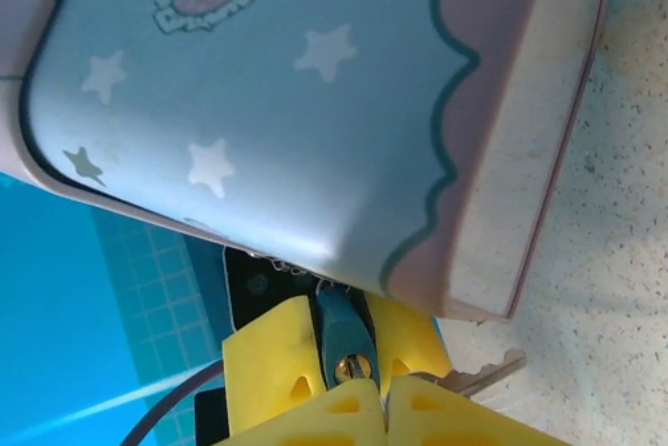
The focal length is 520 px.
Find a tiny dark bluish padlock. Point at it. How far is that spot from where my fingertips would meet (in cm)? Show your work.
Where the fingertips would meet: at (387, 404), depth ≈ 9.3 cm
Tiny dark bluish padlock: at (338, 332), depth ≈ 11.1 cm
Ahead = object depth − fingertip depth = 11.1 − 9.3 = 1.8 cm
Right of the fingertips ≈ -1.0 cm
Down from the fingertips ≈ -0.9 cm
Distance = √(ahead² + right² + down²) = √(1.8² + (-1.0)² + (-0.9)²) = 2.2 cm
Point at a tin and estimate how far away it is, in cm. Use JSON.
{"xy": [312, 73], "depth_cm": 5.2}
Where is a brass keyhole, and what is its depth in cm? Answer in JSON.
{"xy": [351, 367], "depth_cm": 11.1}
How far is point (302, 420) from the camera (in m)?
0.074
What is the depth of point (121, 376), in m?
0.699
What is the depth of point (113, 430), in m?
0.688
